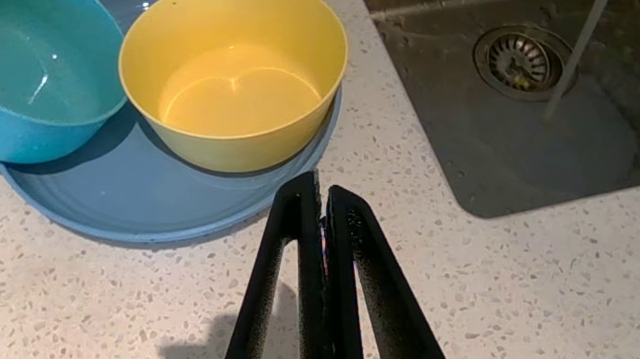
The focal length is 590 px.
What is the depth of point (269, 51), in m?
0.346
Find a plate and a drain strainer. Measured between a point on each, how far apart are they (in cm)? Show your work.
Plate: pixel (119, 191), depth ≈ 31.6 cm
Drain strainer: pixel (521, 53), depth ≈ 61.2 cm
Offset in the image plane ≈ 38.5 cm
Depth offset = 61.2 - 31.6 = 29.6 cm
Distance = √(offset in the image plane² + depth offset²) = √(38.5² + 29.6²) = 48.6 cm
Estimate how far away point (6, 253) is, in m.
0.310
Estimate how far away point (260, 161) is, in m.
0.306
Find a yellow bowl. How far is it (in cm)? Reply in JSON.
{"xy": [232, 60], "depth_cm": 35.1}
